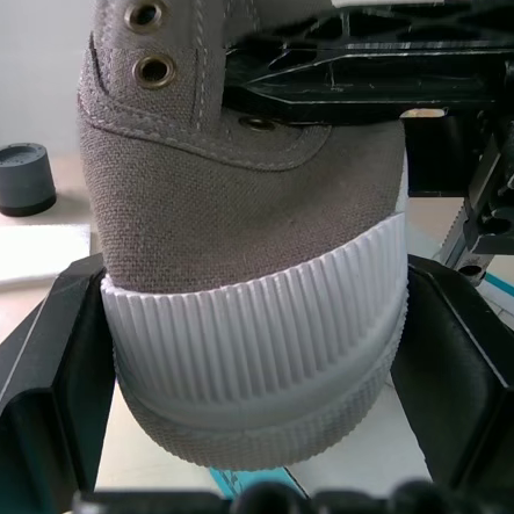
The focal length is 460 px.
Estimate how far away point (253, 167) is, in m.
0.075
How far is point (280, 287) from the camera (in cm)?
6.6
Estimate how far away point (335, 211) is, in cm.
7.4
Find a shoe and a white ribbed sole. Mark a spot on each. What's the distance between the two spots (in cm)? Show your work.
Shoe: pixel (252, 233), depth ~ 7.2 cm
White ribbed sole: pixel (247, 376), depth ~ 6.8 cm
Offset in the image plane ~ 2.1 cm
Depth offset = 7.2 - 6.8 = 0.4 cm
Total distance = sqrt(offset in the image plane**2 + depth offset**2) = sqrt(2.1**2 + 0.4**2) = 2.1 cm
